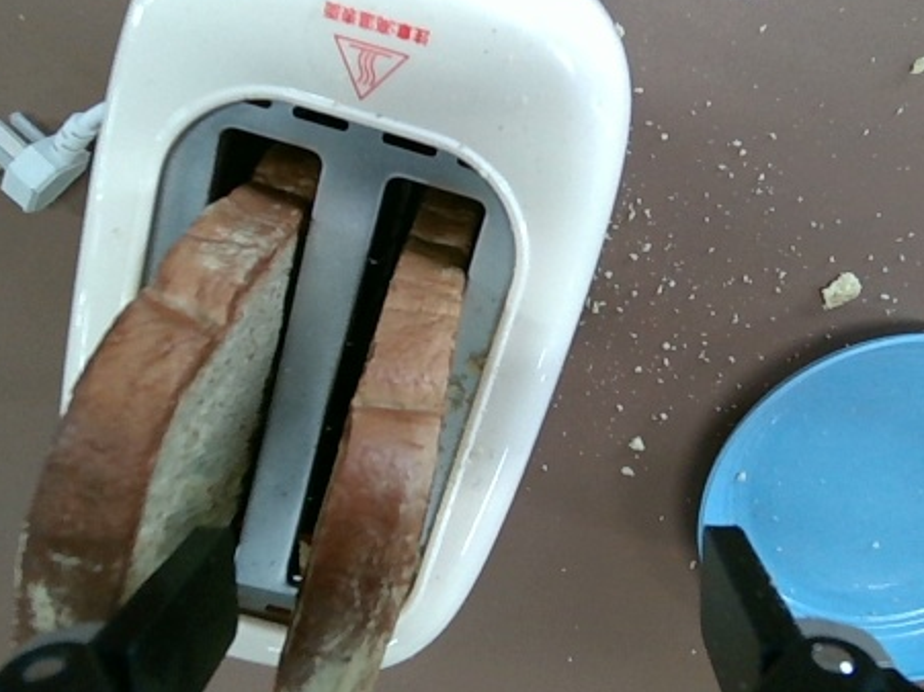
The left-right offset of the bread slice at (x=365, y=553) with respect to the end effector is 17 mm left.
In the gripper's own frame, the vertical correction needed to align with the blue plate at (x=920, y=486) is 79 mm down.
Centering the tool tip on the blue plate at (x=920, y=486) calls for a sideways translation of 209 mm right.
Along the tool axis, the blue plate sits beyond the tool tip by 224 mm.
